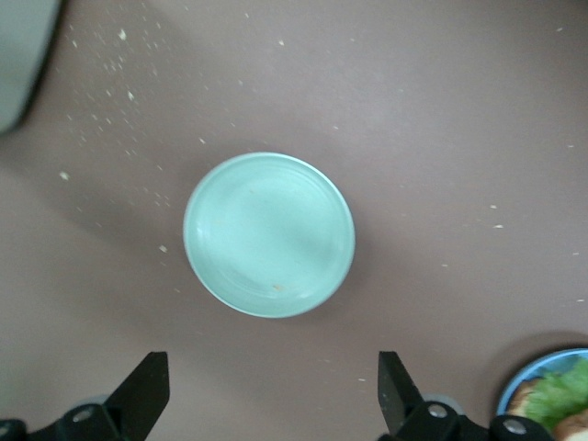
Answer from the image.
If an object sitting exactly at the photo's centre swapped places with the lettuce leaf, which way would the lettuce leaf move, left or right?
(A) right
(B) left
B
I want a half-size crop that excludes the lettuce leaf. Which half do I discard, left or right?
(A) right
(B) left
A
